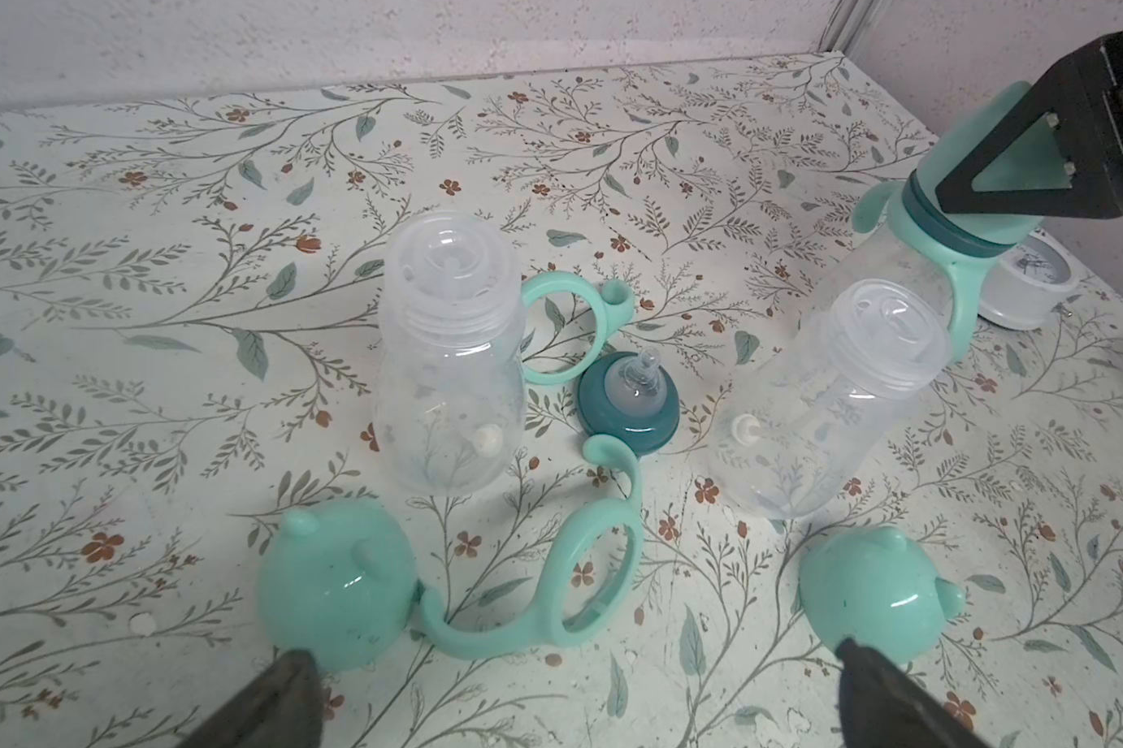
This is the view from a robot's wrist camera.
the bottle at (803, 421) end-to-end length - 5.5 inches
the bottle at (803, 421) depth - 10.6 inches
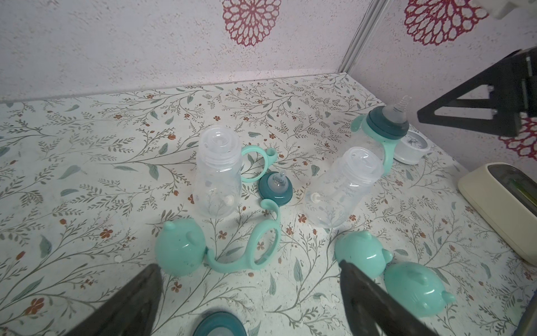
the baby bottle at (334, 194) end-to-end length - 5.4 inches
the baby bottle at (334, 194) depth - 10.9 inches
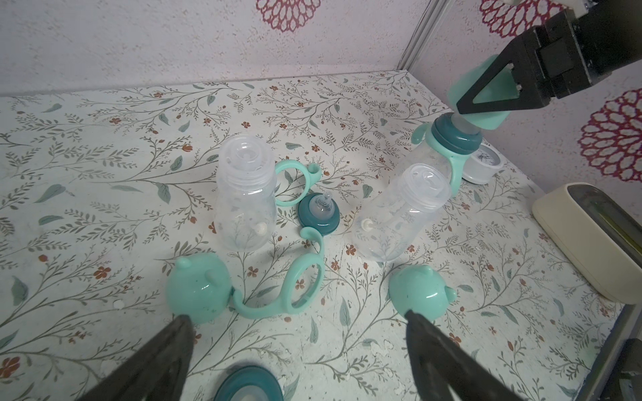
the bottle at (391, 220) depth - 10.7 inches
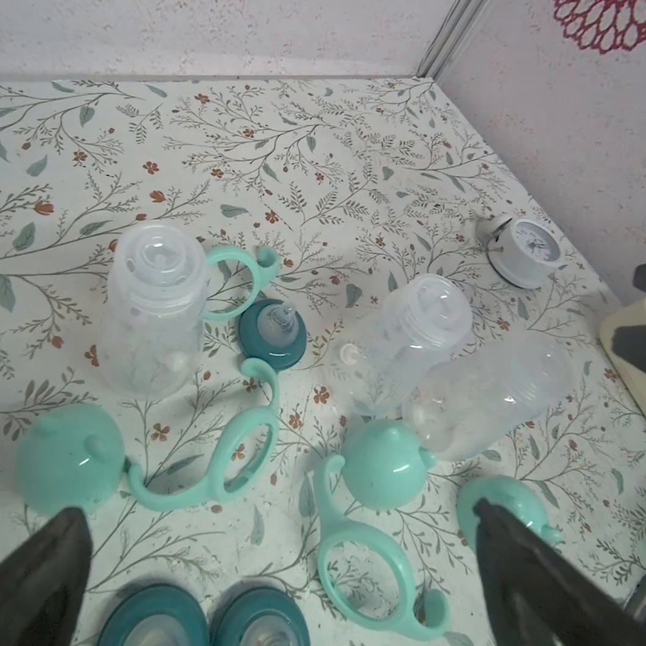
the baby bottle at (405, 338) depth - 11.8 inches
